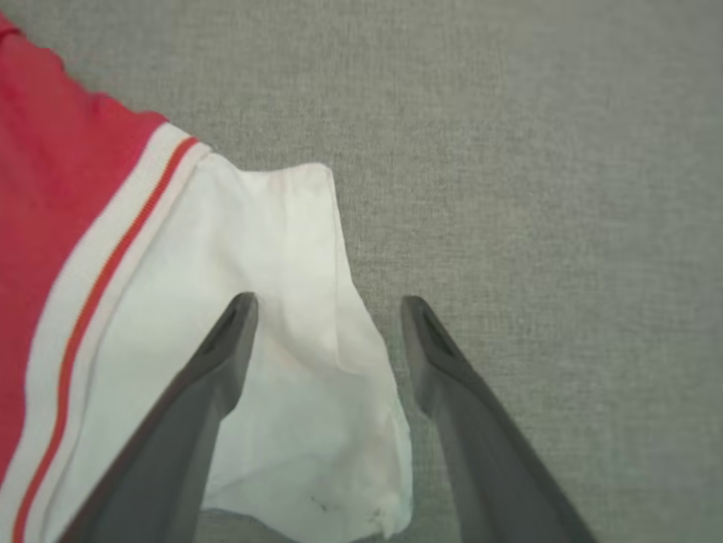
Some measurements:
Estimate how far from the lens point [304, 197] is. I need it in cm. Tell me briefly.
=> Relative to the camera, point [304, 197] sits at a depth of 12.5 cm.
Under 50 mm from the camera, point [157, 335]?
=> no
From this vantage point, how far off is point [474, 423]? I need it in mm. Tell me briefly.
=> The camera sees point [474, 423] at a depth of 73 mm.
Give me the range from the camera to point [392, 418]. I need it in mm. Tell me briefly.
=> In camera coordinates, point [392, 418] has a depth of 115 mm.
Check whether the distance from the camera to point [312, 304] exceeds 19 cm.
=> no
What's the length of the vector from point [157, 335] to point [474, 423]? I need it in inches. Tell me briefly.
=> The vector from point [157, 335] to point [474, 423] has a length of 3.7 in.
